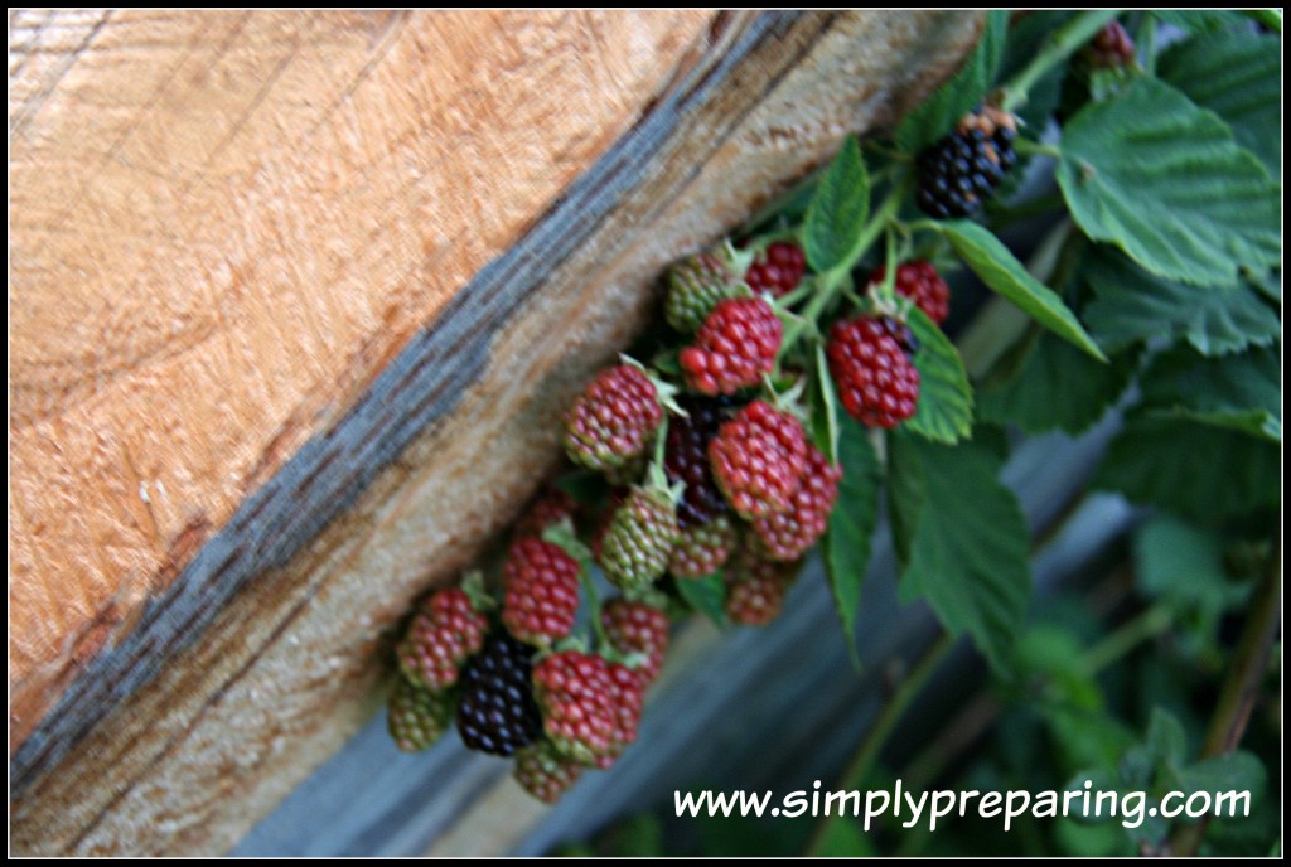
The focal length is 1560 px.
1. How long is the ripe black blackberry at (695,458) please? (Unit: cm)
2.3 cm.
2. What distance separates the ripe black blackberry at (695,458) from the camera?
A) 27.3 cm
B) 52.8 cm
A
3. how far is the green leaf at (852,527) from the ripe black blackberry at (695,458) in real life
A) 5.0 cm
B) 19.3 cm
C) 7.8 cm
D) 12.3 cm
A
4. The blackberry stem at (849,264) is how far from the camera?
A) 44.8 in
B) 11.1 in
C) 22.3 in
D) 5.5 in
B
